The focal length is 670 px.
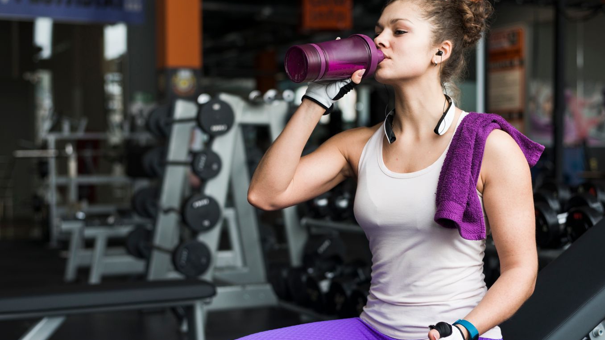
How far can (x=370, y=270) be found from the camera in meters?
2.83

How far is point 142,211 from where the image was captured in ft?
14.4

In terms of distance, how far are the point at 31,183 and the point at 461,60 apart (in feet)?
29.6

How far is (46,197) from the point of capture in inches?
267

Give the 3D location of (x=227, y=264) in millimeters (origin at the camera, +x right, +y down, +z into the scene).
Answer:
(-486, 609, 4347)

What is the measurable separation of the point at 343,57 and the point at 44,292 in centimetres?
113

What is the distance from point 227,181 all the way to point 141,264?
1.52 metres

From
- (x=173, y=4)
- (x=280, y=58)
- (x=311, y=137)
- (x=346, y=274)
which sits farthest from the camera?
(x=280, y=58)

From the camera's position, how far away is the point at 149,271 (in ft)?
11.5

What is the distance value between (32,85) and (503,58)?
607cm

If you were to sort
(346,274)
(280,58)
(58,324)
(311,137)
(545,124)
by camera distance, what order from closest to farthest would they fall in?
(58,324)
(346,274)
(311,137)
(545,124)
(280,58)

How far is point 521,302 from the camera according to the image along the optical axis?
3.48 feet

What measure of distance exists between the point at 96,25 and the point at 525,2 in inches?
194

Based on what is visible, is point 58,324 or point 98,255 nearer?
point 58,324

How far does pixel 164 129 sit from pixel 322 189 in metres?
2.80

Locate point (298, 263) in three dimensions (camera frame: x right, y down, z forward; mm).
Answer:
(-18, 458, 3281)

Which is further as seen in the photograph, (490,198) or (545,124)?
(545,124)

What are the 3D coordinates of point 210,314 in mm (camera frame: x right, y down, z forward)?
(-500, 784, 3643)

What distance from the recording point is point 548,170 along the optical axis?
6.26 meters

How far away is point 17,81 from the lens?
29.8 ft

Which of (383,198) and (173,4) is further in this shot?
(173,4)

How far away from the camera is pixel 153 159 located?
4229mm

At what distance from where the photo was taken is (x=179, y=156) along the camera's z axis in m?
3.64
